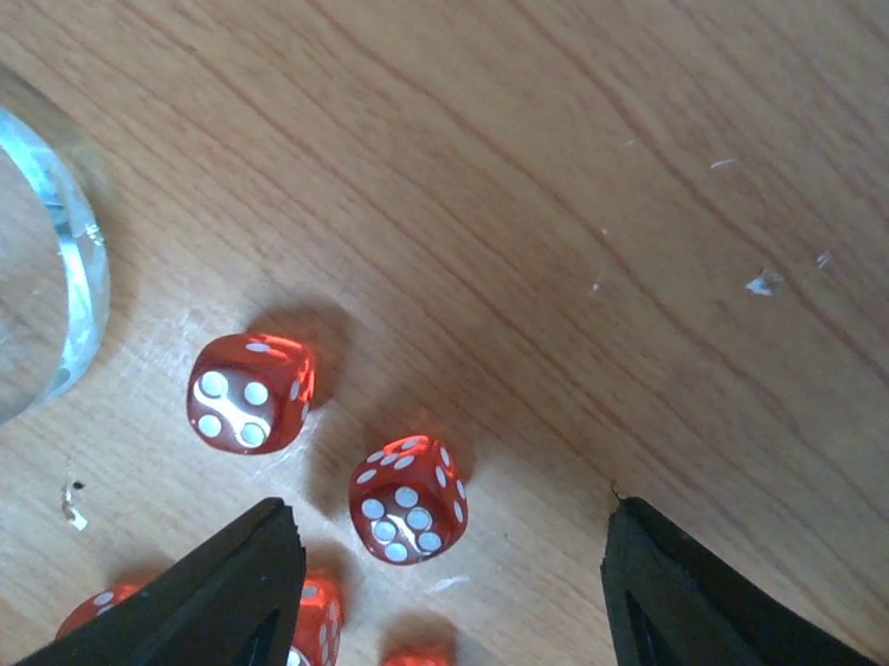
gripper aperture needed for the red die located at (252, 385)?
About 1.9 centimetres, judging by the image.
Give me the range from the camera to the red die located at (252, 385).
8.2 centimetres, roughly.
